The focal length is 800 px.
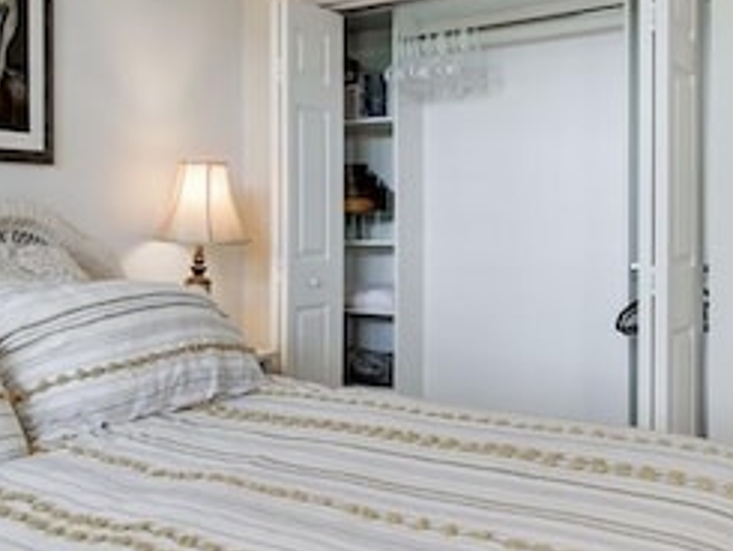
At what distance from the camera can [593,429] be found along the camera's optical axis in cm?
168

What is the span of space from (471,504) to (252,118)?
8.30 ft

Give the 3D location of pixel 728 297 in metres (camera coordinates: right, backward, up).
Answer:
(1.07, -2.71, -0.06)

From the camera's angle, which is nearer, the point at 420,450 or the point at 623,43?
the point at 420,450

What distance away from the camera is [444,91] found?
3797 mm

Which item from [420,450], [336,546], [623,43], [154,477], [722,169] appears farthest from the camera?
[623,43]

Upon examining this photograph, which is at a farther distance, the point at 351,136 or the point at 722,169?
the point at 351,136

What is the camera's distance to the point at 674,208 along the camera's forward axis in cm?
255

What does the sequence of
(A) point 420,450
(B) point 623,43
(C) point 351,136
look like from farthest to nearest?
(C) point 351,136 > (B) point 623,43 > (A) point 420,450

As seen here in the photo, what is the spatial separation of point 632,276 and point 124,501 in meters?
2.71

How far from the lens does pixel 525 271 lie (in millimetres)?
3715

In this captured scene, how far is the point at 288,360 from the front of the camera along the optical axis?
3095 millimetres

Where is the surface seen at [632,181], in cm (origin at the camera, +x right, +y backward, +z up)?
(102, -343, 39)

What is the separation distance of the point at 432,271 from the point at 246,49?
1365mm

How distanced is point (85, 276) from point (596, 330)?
2171mm

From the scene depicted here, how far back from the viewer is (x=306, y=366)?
322cm

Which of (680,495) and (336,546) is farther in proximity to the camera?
(680,495)

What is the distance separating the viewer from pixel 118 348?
1.58m

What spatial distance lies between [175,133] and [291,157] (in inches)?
18.5

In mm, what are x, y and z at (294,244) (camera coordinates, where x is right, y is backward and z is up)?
(-308, -3157, 129)

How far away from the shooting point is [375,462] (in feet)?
4.55

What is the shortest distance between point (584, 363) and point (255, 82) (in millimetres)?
1837

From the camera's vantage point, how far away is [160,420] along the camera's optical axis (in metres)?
1.62
